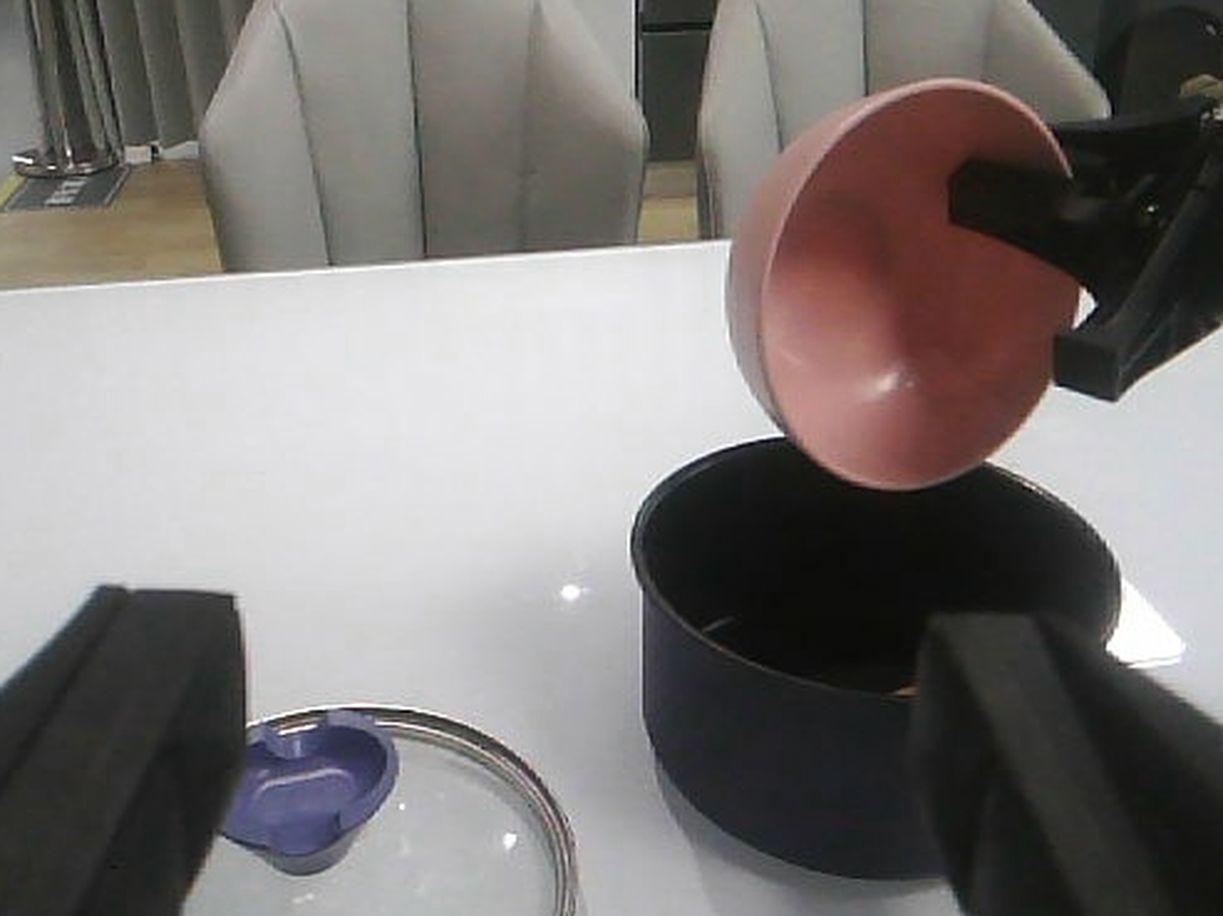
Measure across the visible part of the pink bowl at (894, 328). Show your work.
Actual size ≈ 12.5 cm
Edges: (885, 94), (918, 485)
Apparent size = √((918 − 885)² + (485 − 94)²) = 392 px
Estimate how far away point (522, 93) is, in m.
1.38
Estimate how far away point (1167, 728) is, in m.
0.08
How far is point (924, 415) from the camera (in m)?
0.42
